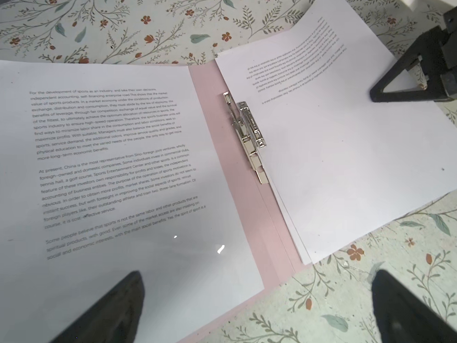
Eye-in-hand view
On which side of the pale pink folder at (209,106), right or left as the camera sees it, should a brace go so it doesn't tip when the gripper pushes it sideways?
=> Left.
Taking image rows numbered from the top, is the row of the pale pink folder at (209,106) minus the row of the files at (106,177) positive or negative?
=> Negative.
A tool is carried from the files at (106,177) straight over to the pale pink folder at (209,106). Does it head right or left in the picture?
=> Right.
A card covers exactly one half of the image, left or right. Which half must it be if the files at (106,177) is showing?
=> Right.
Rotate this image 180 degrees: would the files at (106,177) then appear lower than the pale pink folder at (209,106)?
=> No.
